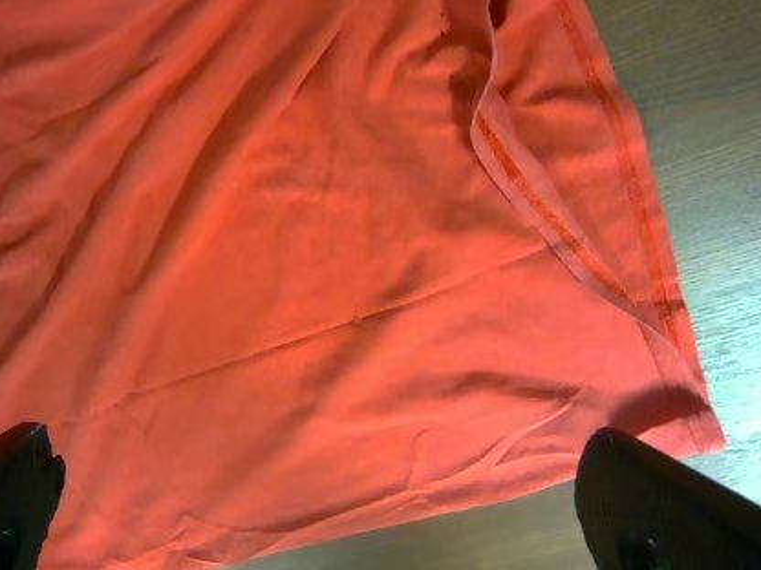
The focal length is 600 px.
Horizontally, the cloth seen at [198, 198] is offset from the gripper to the left.
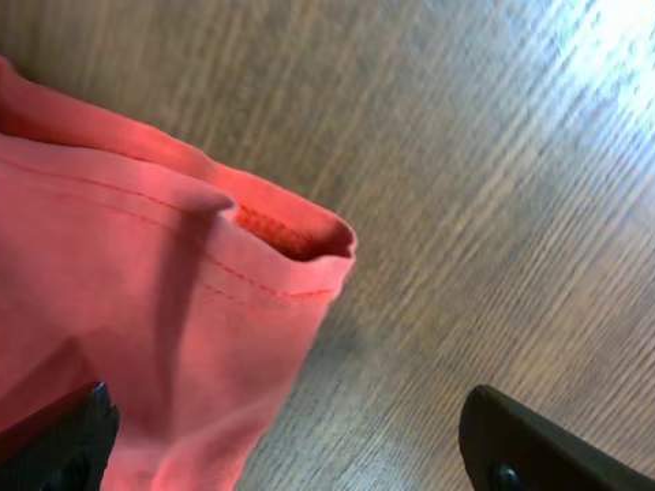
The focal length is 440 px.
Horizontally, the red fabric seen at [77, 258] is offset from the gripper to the left.
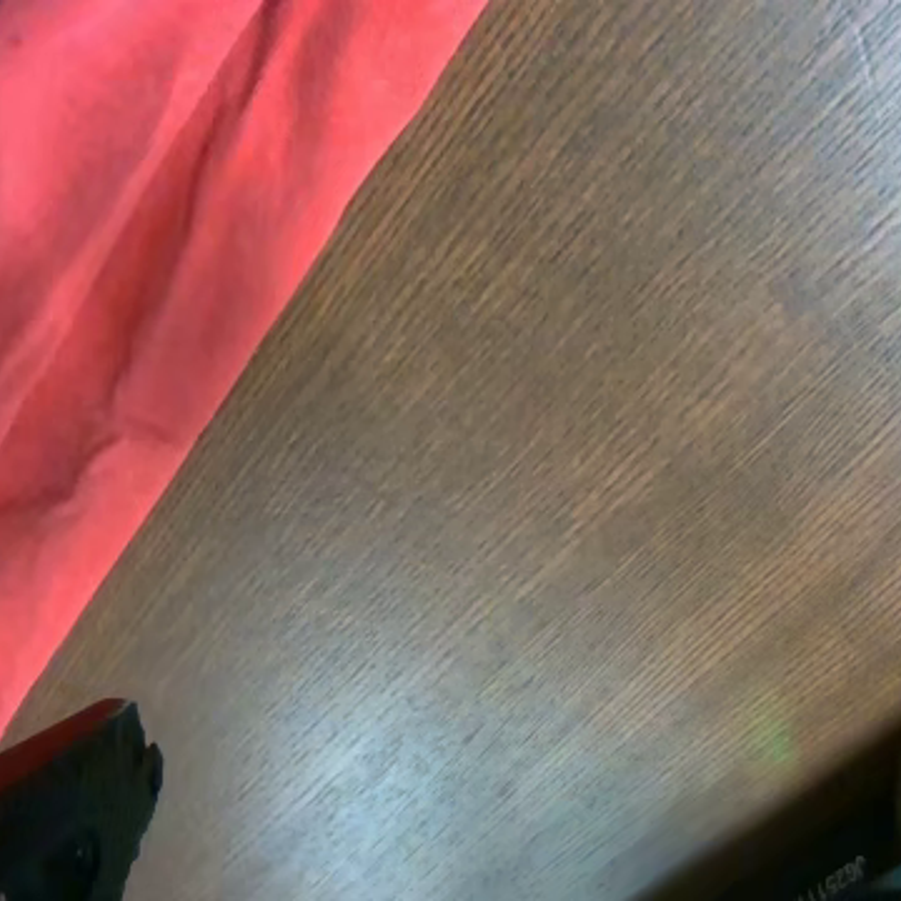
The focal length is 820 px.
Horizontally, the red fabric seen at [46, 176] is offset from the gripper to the left.
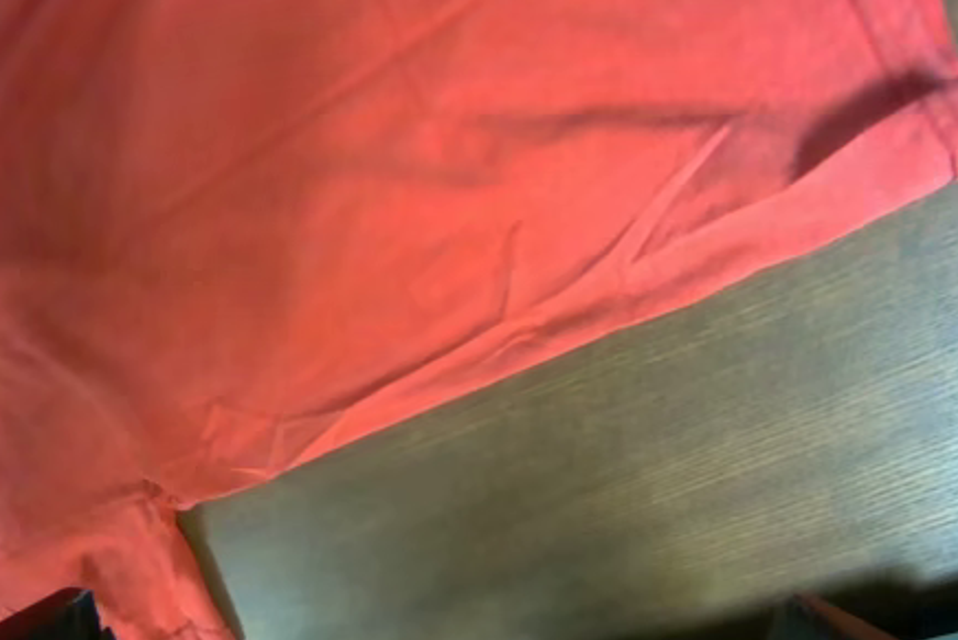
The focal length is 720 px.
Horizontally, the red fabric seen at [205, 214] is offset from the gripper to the left.
